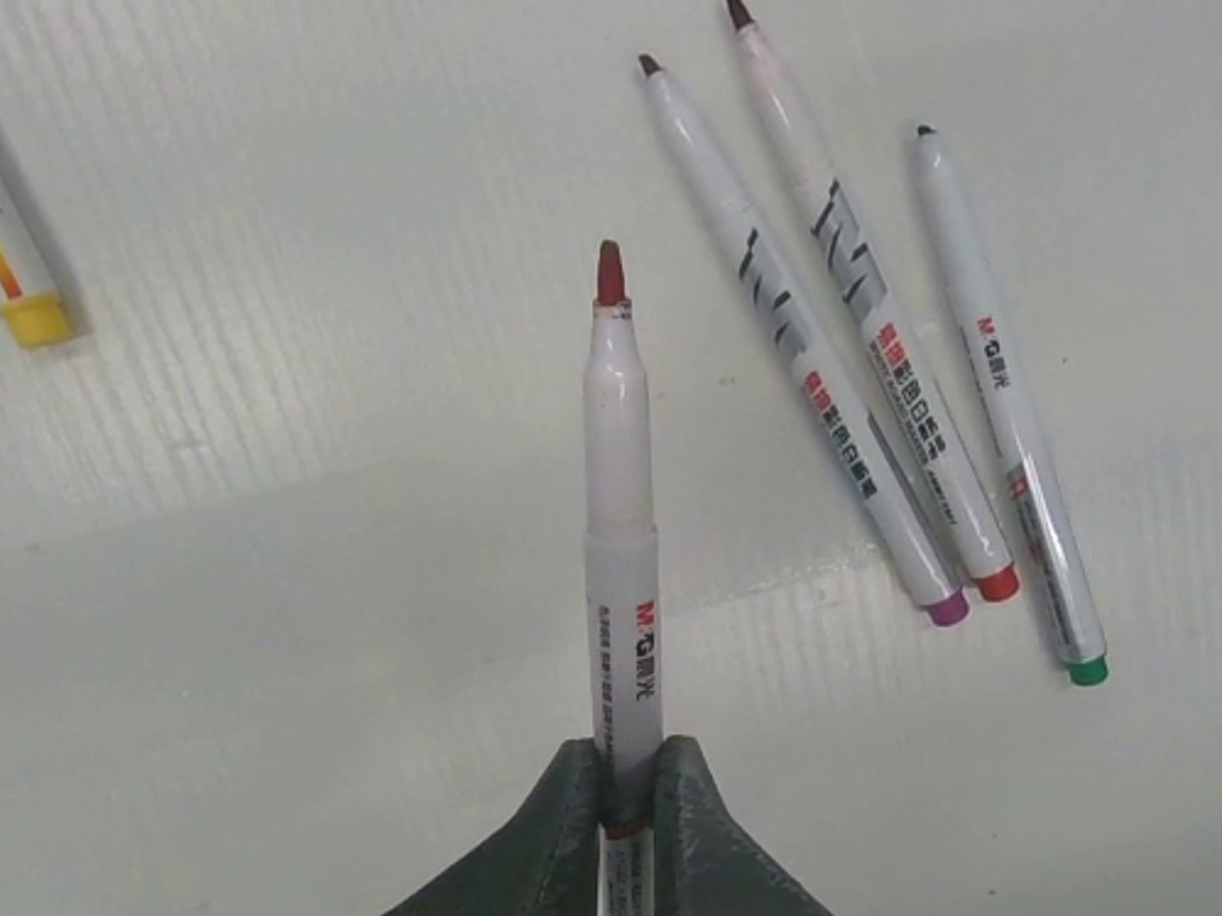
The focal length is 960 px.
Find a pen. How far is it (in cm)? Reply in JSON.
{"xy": [735, 221], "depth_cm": 18.3}
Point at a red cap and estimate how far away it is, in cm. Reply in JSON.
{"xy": [1002, 586], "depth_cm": 21.2}
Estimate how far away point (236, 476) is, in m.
0.188
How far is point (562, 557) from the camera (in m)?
0.203
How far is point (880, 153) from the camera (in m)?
0.189
